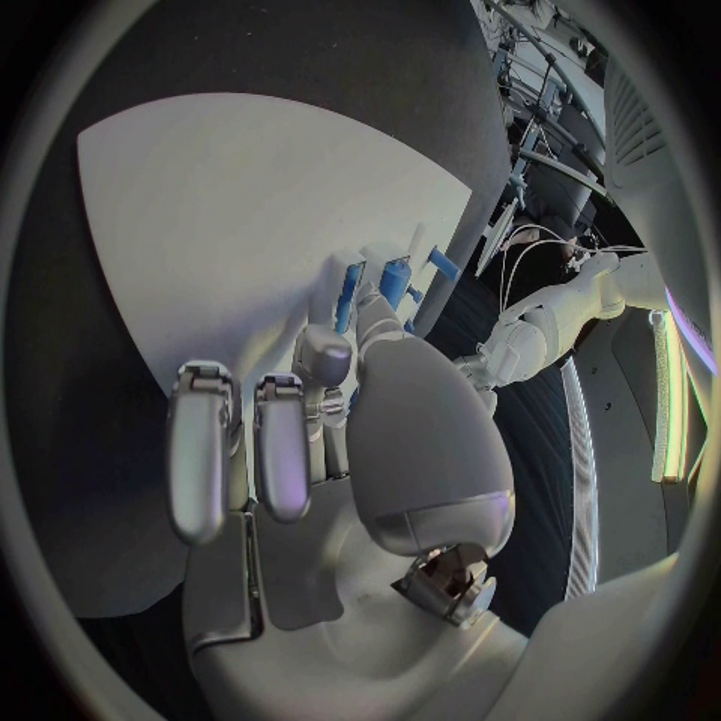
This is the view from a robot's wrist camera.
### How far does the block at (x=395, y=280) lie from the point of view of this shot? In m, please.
0.145 metres

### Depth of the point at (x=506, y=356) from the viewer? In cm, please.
29.7 centimetres

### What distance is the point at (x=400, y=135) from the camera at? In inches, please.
3.9 inches

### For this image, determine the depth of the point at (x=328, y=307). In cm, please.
14.7 centimetres

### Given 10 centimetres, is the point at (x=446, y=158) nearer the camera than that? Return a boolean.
false

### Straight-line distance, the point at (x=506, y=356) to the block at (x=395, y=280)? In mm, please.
284 millimetres

